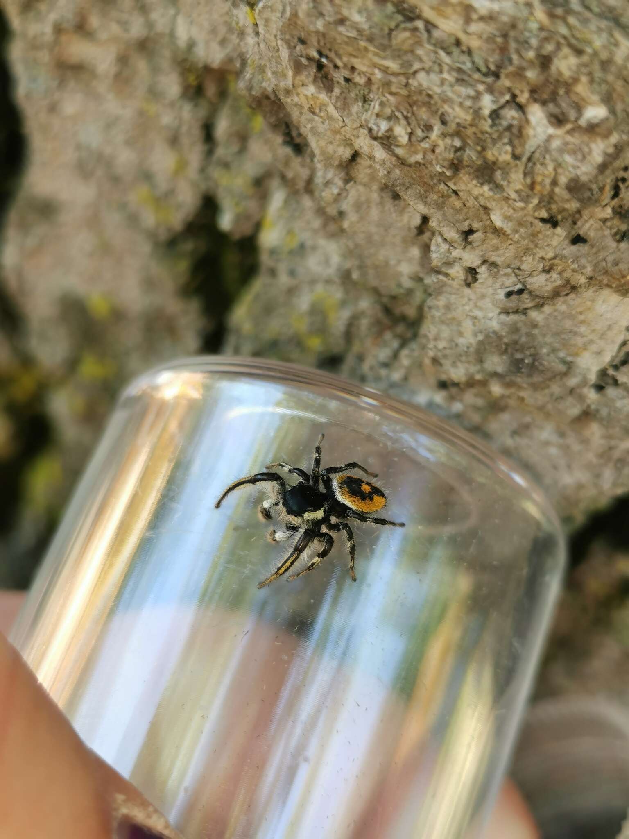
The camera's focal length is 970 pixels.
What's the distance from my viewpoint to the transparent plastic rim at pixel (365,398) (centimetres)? Approximately 6.3 cm.
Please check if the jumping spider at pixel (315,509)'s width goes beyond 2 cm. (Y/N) N.
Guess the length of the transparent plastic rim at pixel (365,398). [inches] Around 1.1 in, longest side.
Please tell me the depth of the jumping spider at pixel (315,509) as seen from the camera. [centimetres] 6.9 cm or so.
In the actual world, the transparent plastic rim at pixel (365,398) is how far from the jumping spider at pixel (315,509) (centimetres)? Somewhere around 1.0 cm.
